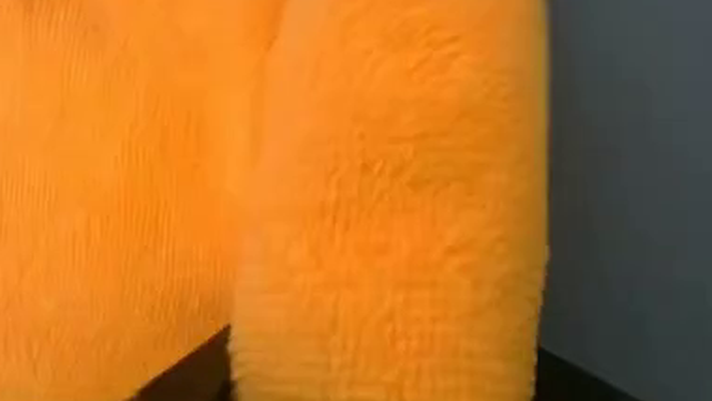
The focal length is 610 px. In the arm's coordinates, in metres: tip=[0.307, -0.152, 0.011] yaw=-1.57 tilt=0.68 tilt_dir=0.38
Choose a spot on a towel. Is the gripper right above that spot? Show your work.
Towel: pixel (392, 276)
Spot straight below the gripper: (359, 349)
Error right in the image ~ 0.012 m
Error up in the image ~ 0.005 m
Image right, in the arm's axes = (cos(yaw), sin(yaw)) = (cos(-1.57), sin(-1.57)) = (0.001, -1.000)
Image up, in the arm's axes = (-sin(yaw), cos(yaw)) = (1.000, 0.001)
Move = error right * image right + error up * image up = 0.012 * (0.001, -1.000) + 0.005 * (1.000, 0.001) = (0.005, -0.012) m
Goal = tip + move = (0.307, -0.152) + (0.005, -0.012) = (0.312, -0.164) m
Length of the move = sqrt(0.005**2 + (-0.012)**2) = 0.013 m
Lined up (within 0.02 m)? 0.013 < 0.02, so yes
